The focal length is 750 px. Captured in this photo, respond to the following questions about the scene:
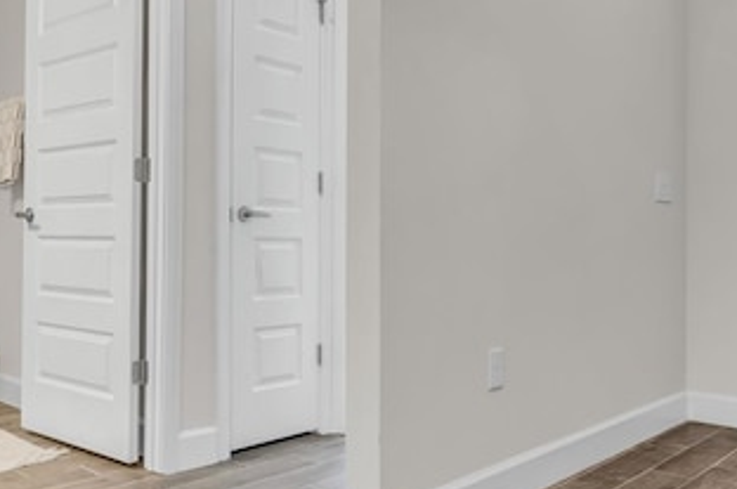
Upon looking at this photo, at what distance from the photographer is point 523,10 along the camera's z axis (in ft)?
7.94

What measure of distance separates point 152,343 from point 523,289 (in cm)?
133

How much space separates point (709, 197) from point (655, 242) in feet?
1.46

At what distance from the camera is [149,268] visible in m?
2.76

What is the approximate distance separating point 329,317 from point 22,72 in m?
2.16

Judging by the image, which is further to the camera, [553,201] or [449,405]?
[553,201]

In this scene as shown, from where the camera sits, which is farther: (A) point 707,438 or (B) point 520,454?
(A) point 707,438

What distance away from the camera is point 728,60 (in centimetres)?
337

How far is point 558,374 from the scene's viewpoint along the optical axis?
254 centimetres

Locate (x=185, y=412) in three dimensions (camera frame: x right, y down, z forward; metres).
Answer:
(-0.66, 0.62, 2.75)

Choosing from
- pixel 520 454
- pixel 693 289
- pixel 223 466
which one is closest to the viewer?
pixel 520 454

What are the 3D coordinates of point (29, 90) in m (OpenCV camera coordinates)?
(-1.46, -0.66, 3.35)

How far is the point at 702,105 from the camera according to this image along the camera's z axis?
344 centimetres

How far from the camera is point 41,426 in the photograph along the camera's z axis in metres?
3.20

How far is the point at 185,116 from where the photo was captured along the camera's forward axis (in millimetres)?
2786

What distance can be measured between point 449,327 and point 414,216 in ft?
1.12

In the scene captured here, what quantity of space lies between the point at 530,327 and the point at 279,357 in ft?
3.77

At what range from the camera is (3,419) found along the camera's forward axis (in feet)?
11.6

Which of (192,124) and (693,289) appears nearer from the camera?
(192,124)

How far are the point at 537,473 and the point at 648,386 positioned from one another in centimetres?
96

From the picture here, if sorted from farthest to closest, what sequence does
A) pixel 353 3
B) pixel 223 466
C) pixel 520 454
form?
pixel 223 466 → pixel 520 454 → pixel 353 3

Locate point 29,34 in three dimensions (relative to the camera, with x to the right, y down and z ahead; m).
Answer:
(-1.47, -0.91, 3.36)

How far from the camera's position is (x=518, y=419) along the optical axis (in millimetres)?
2350
